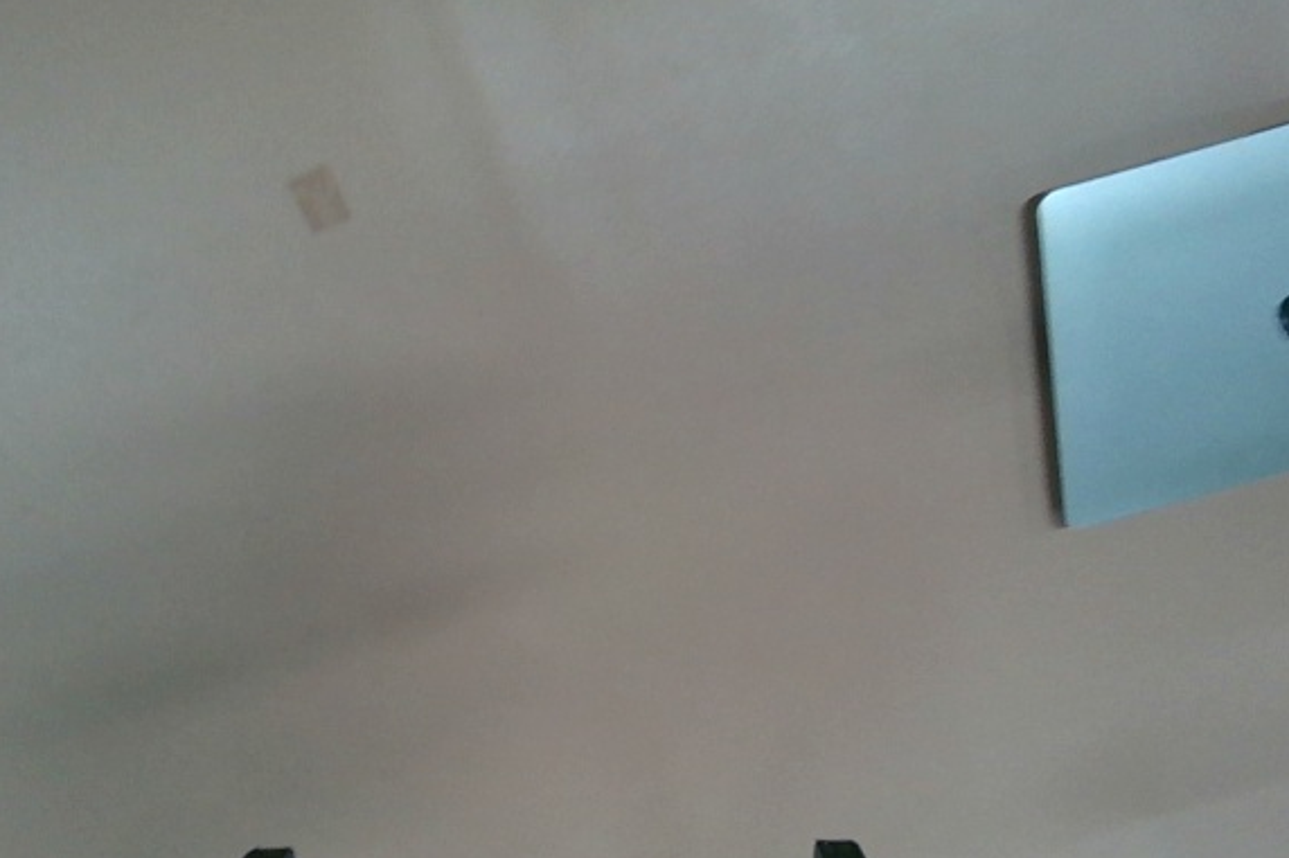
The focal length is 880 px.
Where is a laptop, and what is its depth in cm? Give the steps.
Pixel: (1181, 262)
Edges: (1180, 157), (1210, 491)
Size in the image = sqrt((1210 - 1180)^2 + (491 - 157)^2) = 335 px
Physical size: about 20.7 cm
Depth = focal length * physical size / size in the image = 880 * 20.7 / 335 = 54.4 cm
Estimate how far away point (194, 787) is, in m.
0.57
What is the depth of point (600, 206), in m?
0.47
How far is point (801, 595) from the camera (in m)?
0.56
